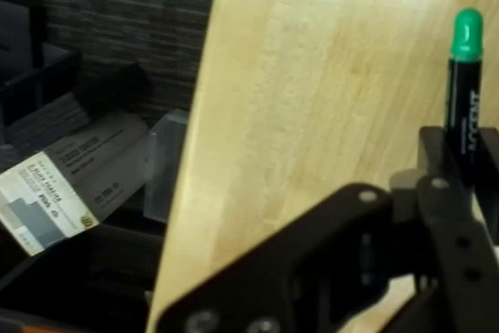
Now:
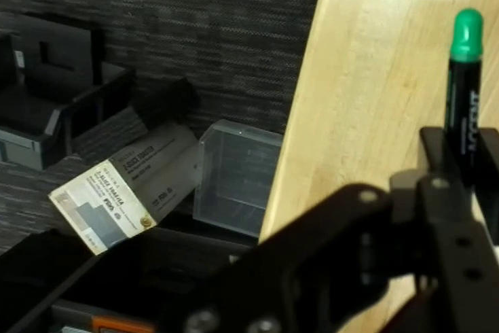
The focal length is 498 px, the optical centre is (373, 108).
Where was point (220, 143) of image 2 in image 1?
[176, 135]
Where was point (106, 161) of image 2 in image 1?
[42, 153]
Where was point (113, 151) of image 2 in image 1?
[49, 142]
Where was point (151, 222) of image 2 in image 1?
[93, 221]
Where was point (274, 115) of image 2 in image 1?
hidden
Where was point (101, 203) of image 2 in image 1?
[36, 199]
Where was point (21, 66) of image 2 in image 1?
out of view
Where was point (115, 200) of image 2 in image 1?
[52, 196]
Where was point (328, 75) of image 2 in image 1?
[244, 55]
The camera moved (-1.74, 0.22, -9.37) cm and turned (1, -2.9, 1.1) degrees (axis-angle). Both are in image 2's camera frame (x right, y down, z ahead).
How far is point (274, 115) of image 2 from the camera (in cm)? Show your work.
In image 1: hidden, so can't triangulate
Depth ≈ 147.1 cm
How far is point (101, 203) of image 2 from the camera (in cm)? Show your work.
In image 1: (36, 199)
Lens distortion: small
Without the rotation = (36, 199) rotated by (-1, 2.9, -1.1) degrees = (72, 211)
Disparity in x = 72 - 101 = -29 px
Pixels from centre = 72 - 373 = -301 px
Depth = (focal length * move right - pixels from centre * move ahead) / disparity = (498 * (-1.74) - (-301) * (-9.37)) / (-29) = (-866.52 - 2820.37) / (-29) = -3686.89 / (-29) = 127.1 cm
